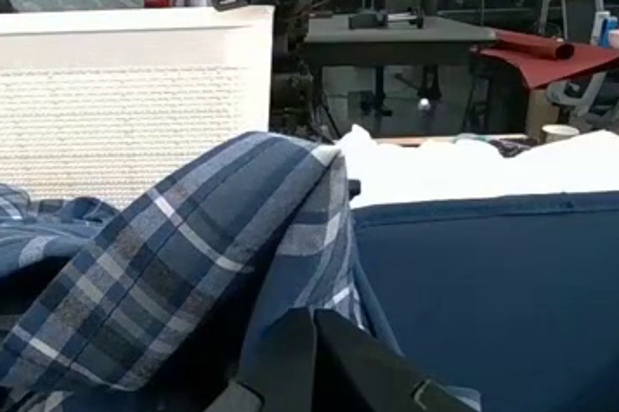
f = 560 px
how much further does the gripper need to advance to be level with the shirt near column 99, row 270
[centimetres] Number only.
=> 1.0
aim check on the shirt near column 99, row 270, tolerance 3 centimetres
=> nope
